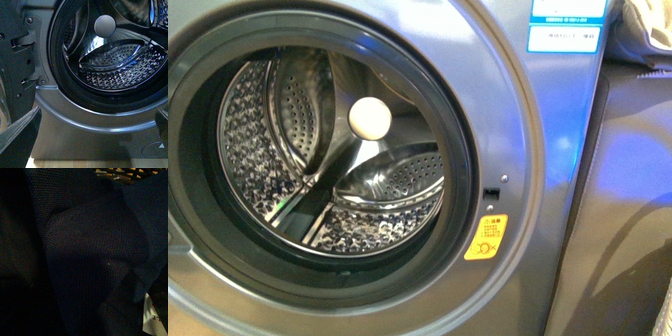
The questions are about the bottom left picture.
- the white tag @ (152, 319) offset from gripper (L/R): Right: 1.7 inches
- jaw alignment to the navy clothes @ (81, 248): Left: 0.2 inches, up: 1.6 inches
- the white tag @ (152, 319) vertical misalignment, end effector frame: Down: 0.6 inches
